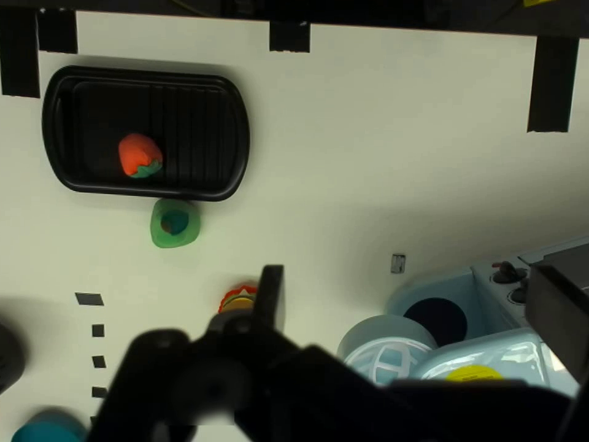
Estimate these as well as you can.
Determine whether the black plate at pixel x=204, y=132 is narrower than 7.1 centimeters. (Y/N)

N

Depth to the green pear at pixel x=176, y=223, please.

53.4 centimeters

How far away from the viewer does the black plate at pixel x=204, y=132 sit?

56.9 centimeters

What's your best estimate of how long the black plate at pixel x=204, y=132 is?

26.2 centimeters

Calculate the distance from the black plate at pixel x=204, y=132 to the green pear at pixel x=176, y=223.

12.3 centimeters

